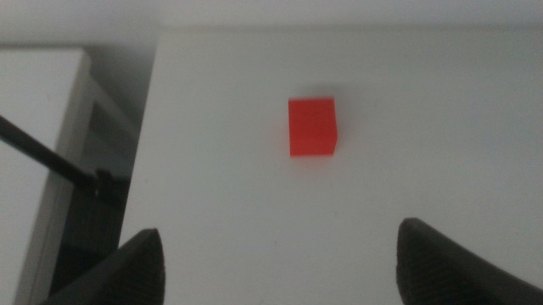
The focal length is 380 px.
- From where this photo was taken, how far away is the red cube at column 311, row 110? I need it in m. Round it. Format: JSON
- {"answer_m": 0.42}
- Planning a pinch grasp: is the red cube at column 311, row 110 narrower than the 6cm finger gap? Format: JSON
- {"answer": true}
